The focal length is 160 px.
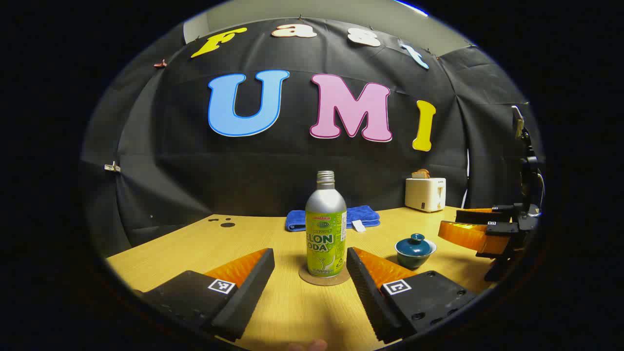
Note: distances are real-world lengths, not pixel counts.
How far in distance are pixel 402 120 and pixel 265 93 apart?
621 millimetres

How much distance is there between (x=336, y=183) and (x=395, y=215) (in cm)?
30.2

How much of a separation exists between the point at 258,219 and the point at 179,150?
1.556 feet

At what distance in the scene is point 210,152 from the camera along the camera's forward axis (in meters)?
0.494

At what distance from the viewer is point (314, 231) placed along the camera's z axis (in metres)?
0.207

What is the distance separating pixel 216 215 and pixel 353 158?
629 mm

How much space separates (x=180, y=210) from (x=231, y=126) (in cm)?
45.1

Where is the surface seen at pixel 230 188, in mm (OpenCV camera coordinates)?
(-311, 48, 539)

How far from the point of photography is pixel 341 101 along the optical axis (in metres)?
0.538

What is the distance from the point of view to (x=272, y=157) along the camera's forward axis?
1.775 ft

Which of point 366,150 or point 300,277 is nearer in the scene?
point 300,277

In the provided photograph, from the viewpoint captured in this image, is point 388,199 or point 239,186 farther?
point 388,199

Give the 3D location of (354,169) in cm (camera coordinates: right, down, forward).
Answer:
(17.1, -3.9, 60.9)

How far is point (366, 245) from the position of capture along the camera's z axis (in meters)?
0.340

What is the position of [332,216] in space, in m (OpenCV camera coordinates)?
(0.027, 0.058, 0.201)

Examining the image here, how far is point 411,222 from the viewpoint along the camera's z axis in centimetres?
46.7

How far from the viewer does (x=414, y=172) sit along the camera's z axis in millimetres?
677

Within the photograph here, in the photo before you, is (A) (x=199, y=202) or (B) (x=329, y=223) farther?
(A) (x=199, y=202)

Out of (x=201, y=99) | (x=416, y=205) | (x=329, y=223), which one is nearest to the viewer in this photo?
(x=329, y=223)

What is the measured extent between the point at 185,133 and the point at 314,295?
2.352ft

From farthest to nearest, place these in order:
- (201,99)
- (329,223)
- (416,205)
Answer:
(416,205) > (201,99) > (329,223)

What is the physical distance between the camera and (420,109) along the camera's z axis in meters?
0.616

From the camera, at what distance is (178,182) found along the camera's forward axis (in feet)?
1.539
